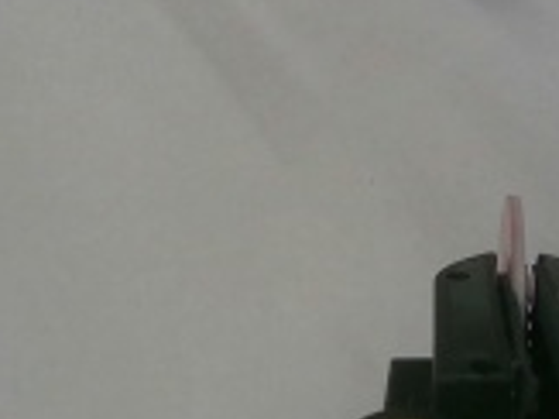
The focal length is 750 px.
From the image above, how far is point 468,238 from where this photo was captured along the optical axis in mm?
169

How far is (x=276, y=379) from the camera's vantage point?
0.542 ft

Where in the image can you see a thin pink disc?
(509,235)

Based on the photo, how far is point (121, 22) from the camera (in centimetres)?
23.9

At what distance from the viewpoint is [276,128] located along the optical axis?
7.97 inches

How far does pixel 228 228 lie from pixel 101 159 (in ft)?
0.145

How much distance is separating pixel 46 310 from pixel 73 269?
0.012m

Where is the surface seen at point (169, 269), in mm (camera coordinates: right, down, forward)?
(-25, 15, 188)

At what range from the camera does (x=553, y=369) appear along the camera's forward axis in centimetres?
7.7

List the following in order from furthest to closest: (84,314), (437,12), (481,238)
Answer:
(437,12), (84,314), (481,238)

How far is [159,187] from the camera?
0.202 m

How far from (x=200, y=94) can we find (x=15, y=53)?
0.206 ft

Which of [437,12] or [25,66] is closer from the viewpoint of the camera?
[437,12]

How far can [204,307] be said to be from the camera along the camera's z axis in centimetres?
18.0

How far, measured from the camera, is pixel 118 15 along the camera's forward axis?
24.1cm

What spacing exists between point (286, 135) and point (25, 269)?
7.2 cm

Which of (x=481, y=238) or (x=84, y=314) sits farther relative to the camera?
(x=84, y=314)

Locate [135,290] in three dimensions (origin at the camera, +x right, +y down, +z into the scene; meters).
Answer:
(-0.033, 0.020, 0.188)
